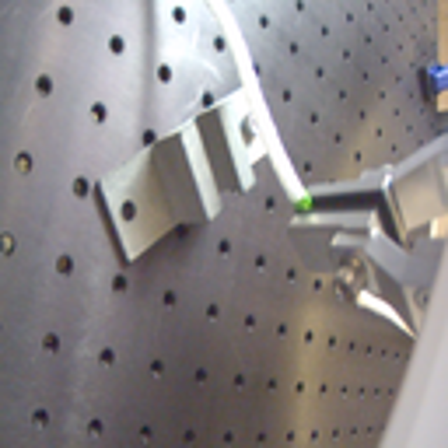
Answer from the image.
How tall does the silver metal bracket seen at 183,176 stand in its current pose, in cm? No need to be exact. 3 cm.
